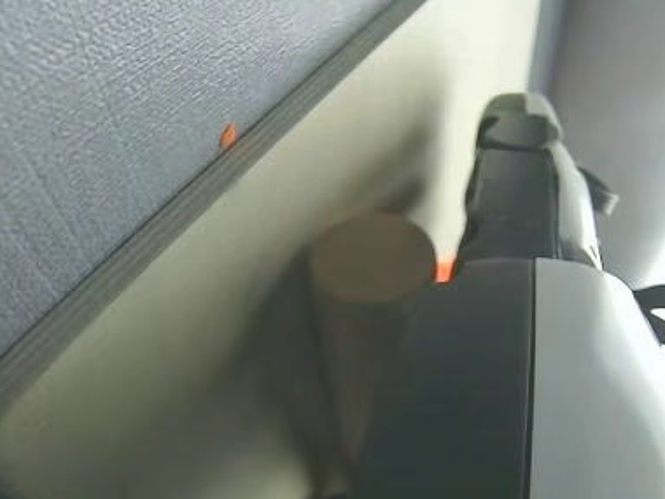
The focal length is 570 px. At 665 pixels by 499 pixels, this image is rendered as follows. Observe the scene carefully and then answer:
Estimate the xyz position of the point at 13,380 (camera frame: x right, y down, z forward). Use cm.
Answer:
(-3.9, 1.6, 7.5)

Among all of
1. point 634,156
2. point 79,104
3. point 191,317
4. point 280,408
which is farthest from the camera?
point 634,156

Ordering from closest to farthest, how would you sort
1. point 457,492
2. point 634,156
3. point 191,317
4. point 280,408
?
point 457,492
point 191,317
point 280,408
point 634,156

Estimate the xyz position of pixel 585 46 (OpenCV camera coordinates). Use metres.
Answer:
(0.140, -0.114, 0.309)

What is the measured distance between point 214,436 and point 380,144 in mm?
75

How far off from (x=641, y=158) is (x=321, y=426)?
284 mm

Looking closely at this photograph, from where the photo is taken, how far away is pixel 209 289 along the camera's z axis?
99mm

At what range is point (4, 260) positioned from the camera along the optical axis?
0.242ft

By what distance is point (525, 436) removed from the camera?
0.186 ft

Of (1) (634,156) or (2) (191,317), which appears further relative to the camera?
(1) (634,156)

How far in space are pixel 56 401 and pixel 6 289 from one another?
16 mm

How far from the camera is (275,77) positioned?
0.108m

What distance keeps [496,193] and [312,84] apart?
42 millimetres

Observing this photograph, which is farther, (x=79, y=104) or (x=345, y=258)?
(x=345, y=258)

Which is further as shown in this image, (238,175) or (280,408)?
(280,408)

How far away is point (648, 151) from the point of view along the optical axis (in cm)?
32.5

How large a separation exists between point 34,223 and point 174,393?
0.037m

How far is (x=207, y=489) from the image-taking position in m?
0.116

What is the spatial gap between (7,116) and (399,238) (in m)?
0.066

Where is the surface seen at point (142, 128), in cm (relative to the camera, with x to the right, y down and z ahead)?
(-2.6, -1.6, 8.6)

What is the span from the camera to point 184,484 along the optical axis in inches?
4.27

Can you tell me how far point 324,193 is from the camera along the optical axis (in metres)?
0.123

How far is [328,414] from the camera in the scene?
0.495ft
